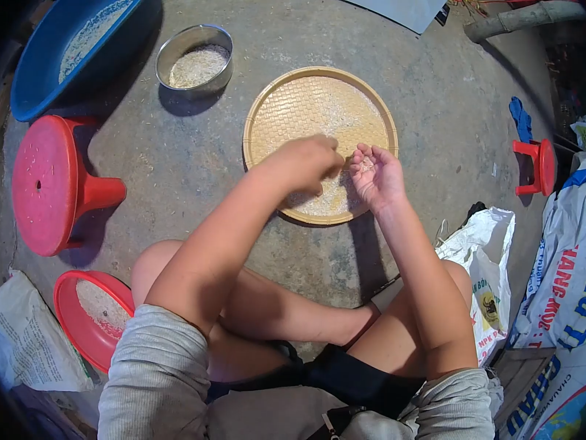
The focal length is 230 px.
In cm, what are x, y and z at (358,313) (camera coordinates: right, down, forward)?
(12.9, 18.7, 40.9)

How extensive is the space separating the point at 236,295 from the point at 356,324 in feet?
0.810

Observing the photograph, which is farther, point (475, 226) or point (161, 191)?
point (475, 226)

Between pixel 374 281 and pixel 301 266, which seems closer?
pixel 301 266

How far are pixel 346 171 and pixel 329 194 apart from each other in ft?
0.167

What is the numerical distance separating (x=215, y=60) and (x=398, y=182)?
1.155 ft

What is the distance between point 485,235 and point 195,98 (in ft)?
2.421

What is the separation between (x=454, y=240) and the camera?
17.94 inches

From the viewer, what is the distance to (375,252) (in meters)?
0.441

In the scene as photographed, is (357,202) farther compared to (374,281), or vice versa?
(374,281)

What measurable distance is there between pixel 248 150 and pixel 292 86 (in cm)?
13.4

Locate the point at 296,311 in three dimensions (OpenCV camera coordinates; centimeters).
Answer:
(0.4, 15.4, 35.7)

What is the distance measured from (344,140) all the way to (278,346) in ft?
1.335

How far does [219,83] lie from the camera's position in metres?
0.308

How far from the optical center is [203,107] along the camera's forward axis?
0.321 metres

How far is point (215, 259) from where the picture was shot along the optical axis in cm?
22.7

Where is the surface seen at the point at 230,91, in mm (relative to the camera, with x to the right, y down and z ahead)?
(-107, -213, 324)

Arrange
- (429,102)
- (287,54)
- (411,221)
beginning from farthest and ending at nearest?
(429,102) > (287,54) > (411,221)

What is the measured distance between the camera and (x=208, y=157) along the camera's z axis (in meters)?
0.340

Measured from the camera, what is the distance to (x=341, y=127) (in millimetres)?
360

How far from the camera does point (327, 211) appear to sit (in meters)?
0.387

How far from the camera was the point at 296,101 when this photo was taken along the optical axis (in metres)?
0.339

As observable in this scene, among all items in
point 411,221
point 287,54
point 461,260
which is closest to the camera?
point 411,221
